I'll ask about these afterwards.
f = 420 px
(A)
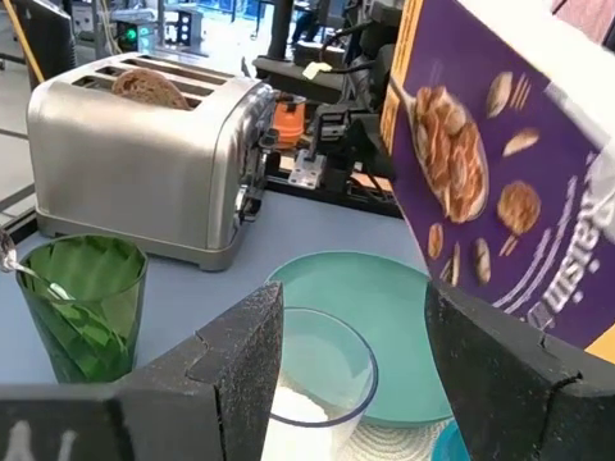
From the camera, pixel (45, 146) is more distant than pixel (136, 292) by 133 millimeters.
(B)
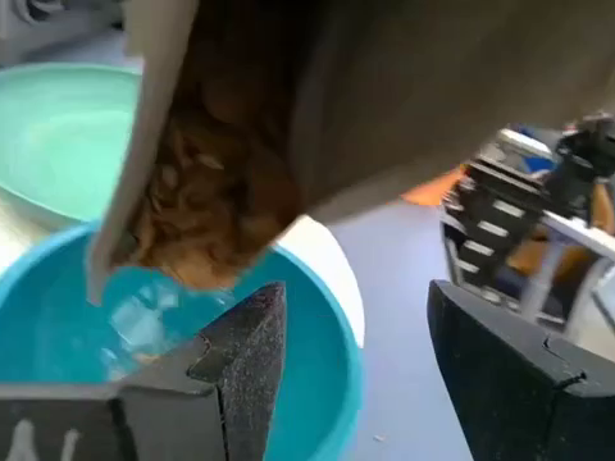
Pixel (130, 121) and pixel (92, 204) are 140 millimeters apart.
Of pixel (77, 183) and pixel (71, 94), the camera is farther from pixel (71, 94).
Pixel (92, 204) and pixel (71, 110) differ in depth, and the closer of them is pixel (92, 204).
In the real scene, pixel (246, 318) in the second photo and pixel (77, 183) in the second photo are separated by 297 millimeters, point to point.
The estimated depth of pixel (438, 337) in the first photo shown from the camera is 96 millimeters.
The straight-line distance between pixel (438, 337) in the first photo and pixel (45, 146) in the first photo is 517 millimeters.
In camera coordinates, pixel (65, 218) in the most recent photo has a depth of 252 millimeters.
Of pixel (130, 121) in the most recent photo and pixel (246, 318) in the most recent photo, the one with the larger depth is pixel (130, 121) in the most recent photo.
